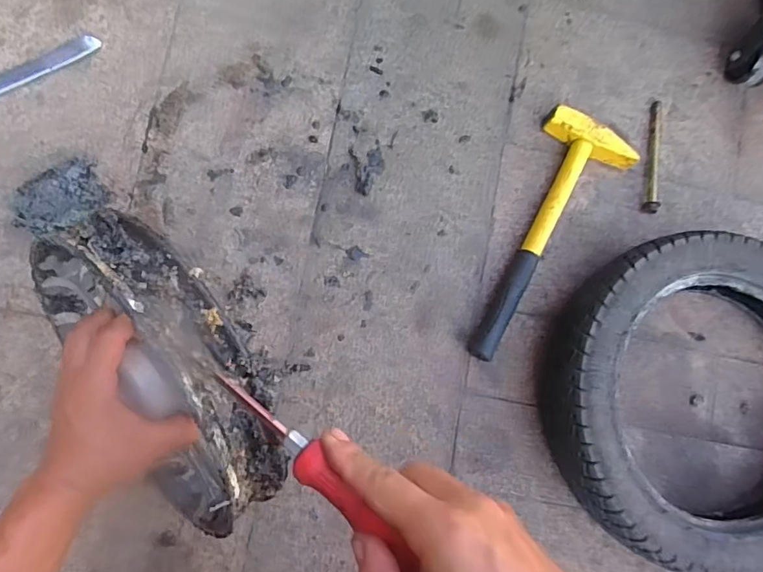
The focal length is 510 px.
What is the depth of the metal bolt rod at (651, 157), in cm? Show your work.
Opposite edges: (654, 101), (650, 214)
Physical size: about 13.8 cm
Size in pixels = sqrt((654 - 650)^2 + (214 - 101)^2) = 113 px
Depth = focal length * physical size / size in pixels = 510 * 13.8 / 113 = 62.3 cm
